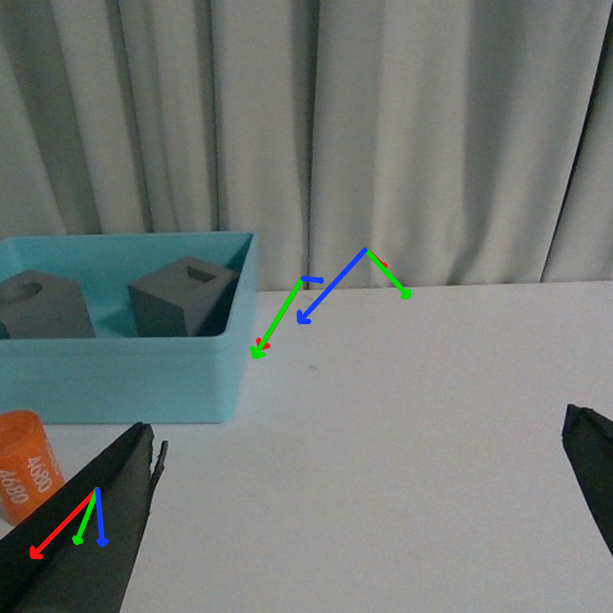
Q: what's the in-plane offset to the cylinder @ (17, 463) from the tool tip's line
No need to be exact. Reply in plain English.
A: Adjust 207 mm left and 202 mm down.
